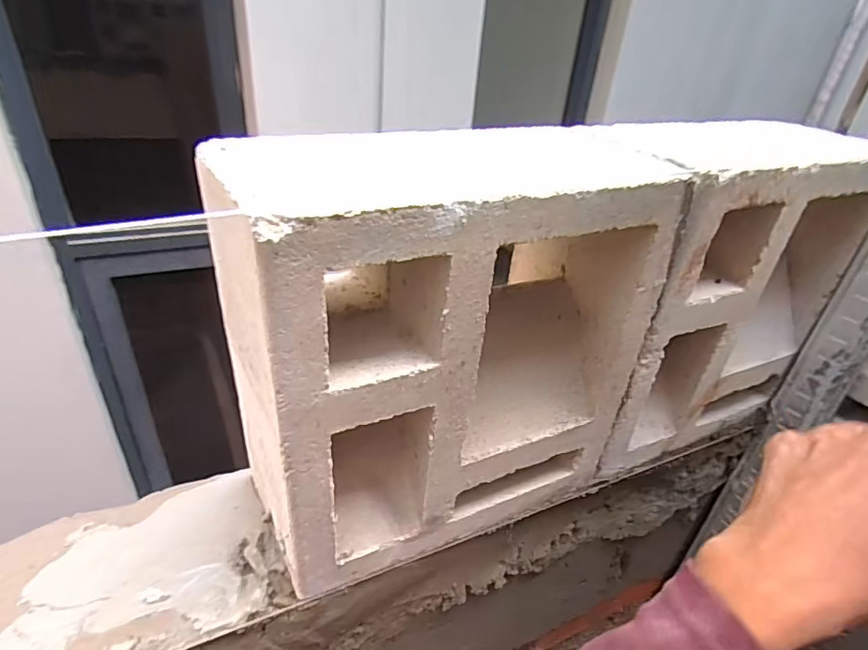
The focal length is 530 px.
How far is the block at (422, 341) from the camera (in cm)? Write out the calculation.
Edge pixels: (199, 182), (689, 182)
Real span ~ 26.3 cm
Span in the image = 689 - 199 = 490 px
Distance = focal length * real span / span in the image = 530 * 26.3 / 490 = 28.4 cm
